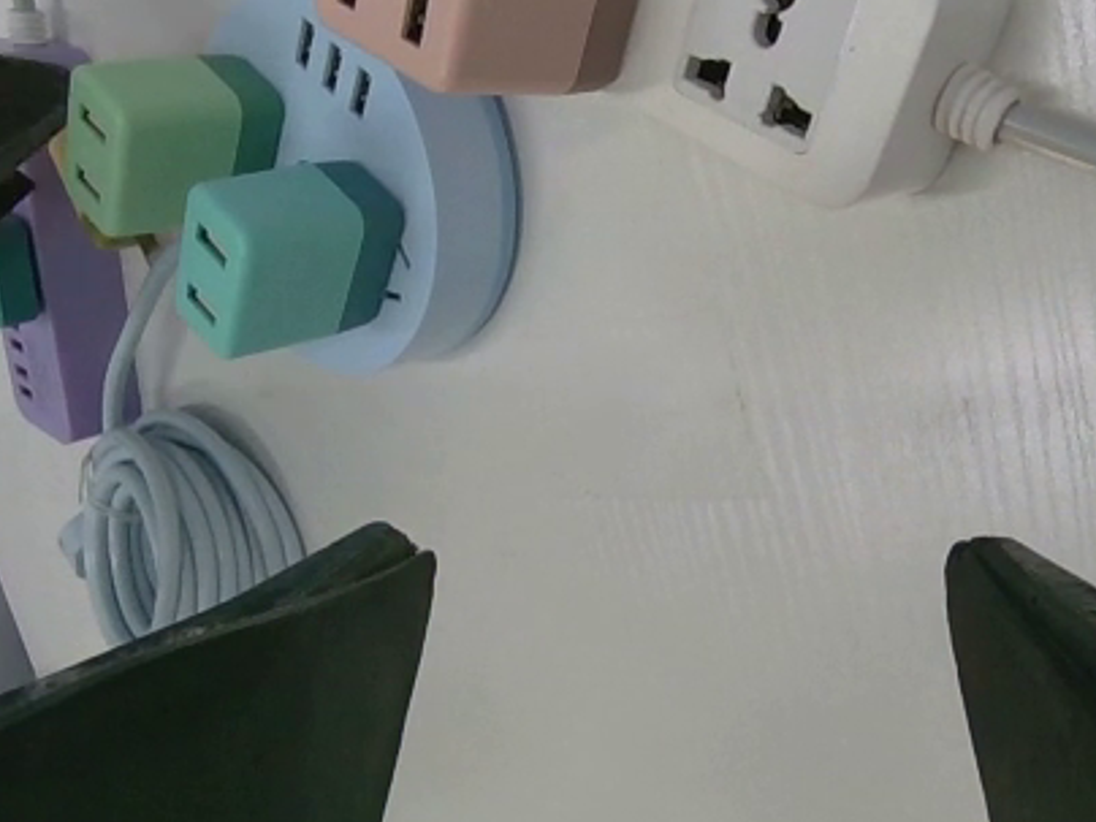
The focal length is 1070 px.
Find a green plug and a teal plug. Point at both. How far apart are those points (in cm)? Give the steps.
Green plug: at (161, 128), depth ≈ 26.0 cm
Teal plug: at (288, 250), depth ≈ 24.5 cm
Gap in the image plane ≈ 5.0 cm
Depth gap = 26.0 - 24.5 = 1.5 cm
Total distance = sqrt(gap in the image plane^2 + depth gap^2) = sqrt(5.0^2 + 1.5^2) = 5.2 cm
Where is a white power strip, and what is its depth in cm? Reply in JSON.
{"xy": [807, 20], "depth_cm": 18.7}
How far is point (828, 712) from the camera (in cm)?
27.3
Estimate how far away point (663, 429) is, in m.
0.28
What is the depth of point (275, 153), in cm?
29.0
